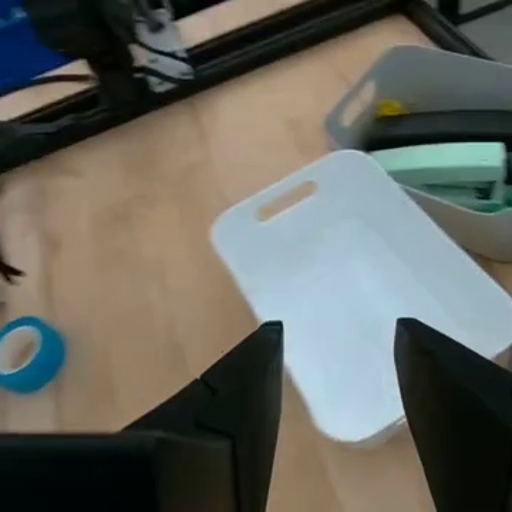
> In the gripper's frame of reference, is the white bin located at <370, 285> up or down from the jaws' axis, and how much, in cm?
down: 10.0 cm
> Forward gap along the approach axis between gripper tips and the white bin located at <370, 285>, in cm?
25.7 cm
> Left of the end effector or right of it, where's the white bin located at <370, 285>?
right
